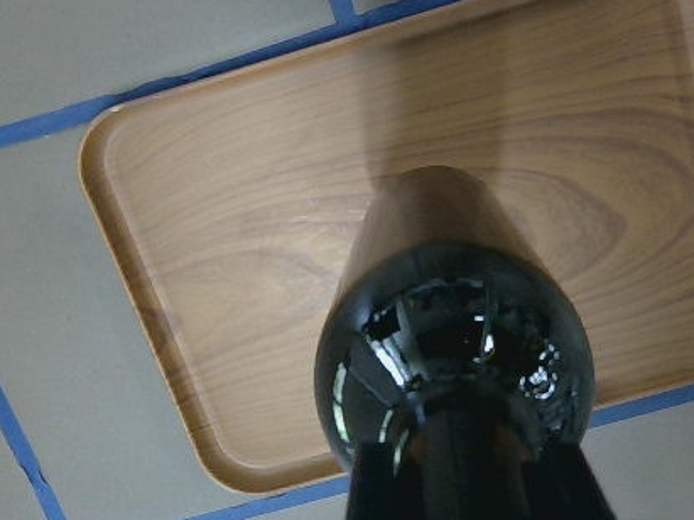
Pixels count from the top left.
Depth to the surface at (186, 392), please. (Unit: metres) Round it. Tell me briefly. The distance between the lens and the surface at (186, 392) is 0.43 metres.
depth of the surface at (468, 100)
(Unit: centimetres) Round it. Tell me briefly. Measured from the camera, the surface at (468, 100) is 37 centimetres away.
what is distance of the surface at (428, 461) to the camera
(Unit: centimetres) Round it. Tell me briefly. From where the picture was taken, the surface at (428, 461) is about 15 centimetres away.
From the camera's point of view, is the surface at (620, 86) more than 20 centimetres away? yes
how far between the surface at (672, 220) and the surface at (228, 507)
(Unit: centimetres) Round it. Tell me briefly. The straight-line distance between the surface at (672, 220) and the surface at (228, 507) is 29 centimetres.
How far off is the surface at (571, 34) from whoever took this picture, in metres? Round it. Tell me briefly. Seen from the camera, the surface at (571, 34) lies at a depth of 0.36 metres.
